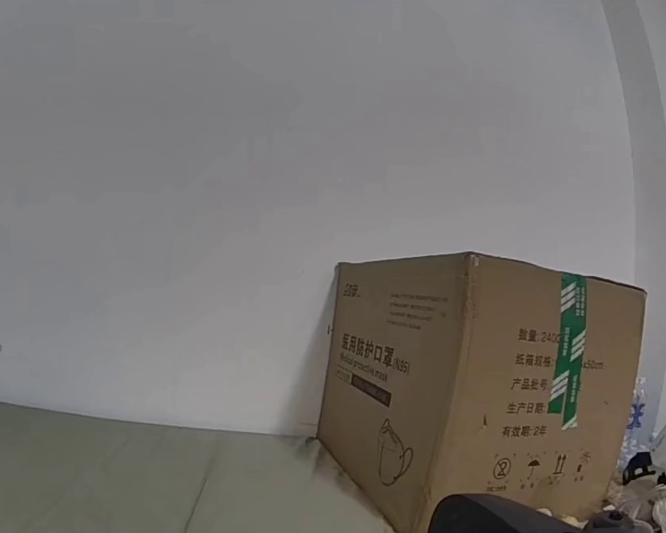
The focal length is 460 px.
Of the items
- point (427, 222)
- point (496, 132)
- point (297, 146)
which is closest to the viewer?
point (297, 146)

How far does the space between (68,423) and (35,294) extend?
36.2cm

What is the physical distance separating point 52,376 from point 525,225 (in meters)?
1.595

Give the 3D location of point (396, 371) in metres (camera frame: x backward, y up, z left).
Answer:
(-0.906, -0.204, -0.133)

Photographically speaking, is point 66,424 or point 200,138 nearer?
point 66,424

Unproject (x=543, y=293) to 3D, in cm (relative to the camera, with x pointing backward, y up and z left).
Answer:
(-78.7, -4.2, -38.3)

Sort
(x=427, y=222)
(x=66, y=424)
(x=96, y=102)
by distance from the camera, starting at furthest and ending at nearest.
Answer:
(x=427, y=222), (x=96, y=102), (x=66, y=424)

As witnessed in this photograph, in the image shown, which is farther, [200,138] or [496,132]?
[496,132]

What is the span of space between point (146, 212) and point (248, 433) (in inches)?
26.12

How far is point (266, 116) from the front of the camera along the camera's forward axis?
1252mm

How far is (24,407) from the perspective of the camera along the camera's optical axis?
0.948 meters

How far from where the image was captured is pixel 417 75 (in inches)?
56.79

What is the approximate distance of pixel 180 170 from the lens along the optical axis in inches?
45.64

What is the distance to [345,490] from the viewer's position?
0.900 metres

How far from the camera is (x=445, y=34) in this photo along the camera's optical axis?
4.928 ft

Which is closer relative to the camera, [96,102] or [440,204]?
[96,102]

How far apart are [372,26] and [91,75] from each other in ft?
2.953

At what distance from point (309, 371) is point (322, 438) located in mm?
191

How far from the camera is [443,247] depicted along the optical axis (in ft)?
4.735

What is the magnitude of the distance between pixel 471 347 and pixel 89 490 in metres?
0.683

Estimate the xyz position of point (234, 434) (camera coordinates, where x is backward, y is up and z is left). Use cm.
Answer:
(-114.9, -45.0, 24.4)

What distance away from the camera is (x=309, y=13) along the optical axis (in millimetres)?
1319

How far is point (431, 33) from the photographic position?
1479 mm
